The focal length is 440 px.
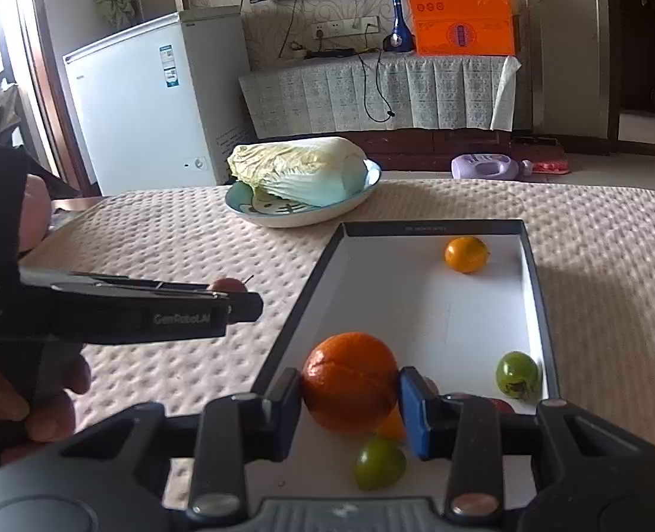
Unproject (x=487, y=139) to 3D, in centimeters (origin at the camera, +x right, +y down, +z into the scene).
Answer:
(65.1, -51.8, 167.2)

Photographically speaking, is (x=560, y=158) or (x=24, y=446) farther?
(x=560, y=158)

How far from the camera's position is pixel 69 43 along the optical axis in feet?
6.405

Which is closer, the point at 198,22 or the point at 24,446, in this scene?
the point at 24,446

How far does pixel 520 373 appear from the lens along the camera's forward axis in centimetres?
24.5

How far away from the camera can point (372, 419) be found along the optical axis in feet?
0.425

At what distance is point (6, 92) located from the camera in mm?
1154

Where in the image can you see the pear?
(226,284)

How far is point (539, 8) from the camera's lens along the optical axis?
158.4 centimetres

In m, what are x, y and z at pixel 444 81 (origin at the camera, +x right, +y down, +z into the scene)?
(0.454, -0.731, 1.592)

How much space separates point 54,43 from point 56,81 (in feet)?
0.731

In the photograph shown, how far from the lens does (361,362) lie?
131 mm

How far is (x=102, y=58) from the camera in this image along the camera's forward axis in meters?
1.763

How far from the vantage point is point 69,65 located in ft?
6.010

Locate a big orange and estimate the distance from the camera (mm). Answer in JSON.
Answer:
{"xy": [350, 383], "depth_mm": 128}

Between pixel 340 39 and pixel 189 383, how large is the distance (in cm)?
211.3

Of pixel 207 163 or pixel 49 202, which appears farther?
pixel 207 163

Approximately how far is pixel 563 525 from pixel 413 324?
0.293 meters

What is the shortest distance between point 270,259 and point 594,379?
0.334 meters
